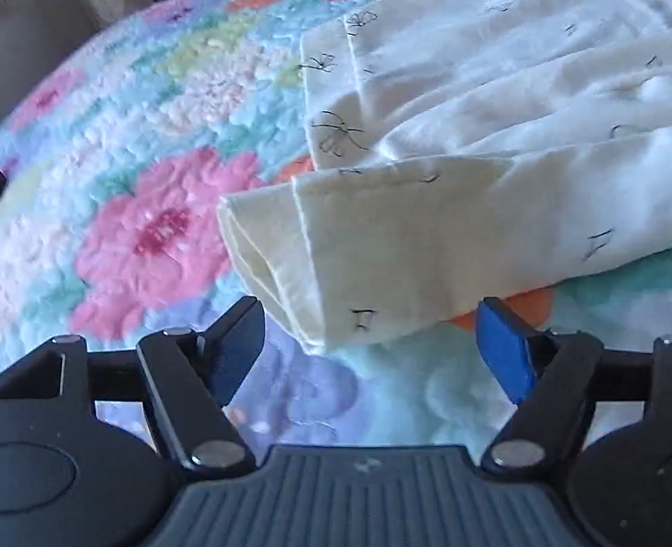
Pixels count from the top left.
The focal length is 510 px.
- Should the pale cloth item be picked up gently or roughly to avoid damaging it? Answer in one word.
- Gently
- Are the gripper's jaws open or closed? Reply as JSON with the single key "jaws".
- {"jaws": "open"}
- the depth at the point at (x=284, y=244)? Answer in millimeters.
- 179 mm
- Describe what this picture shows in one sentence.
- A black gripper with blue pads is held open near a white cloth item with dark line markings, which lies on a colorful floral quilted cover.
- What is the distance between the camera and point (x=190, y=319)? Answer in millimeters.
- 260 mm
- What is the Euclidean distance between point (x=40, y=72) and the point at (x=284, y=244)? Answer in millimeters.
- 1360 mm
